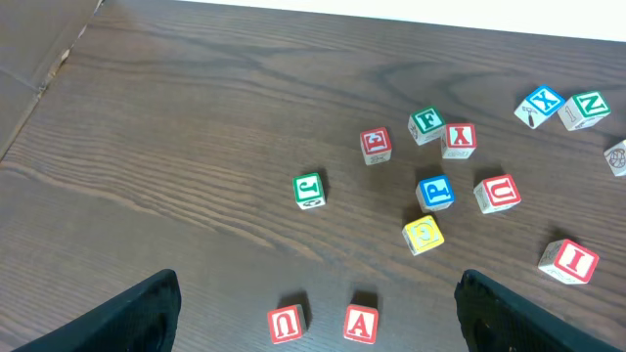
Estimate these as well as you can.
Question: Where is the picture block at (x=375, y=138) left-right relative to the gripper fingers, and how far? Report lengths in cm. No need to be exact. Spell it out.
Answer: Right by seven centimetres.

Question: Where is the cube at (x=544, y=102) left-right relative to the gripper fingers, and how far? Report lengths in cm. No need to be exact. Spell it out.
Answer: Right by twenty-five centimetres.

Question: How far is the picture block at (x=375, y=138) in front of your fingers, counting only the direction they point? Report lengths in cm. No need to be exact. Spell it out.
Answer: Twenty-eight centimetres.

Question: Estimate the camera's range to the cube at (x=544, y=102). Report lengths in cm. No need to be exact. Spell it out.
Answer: Thirty-five centimetres.

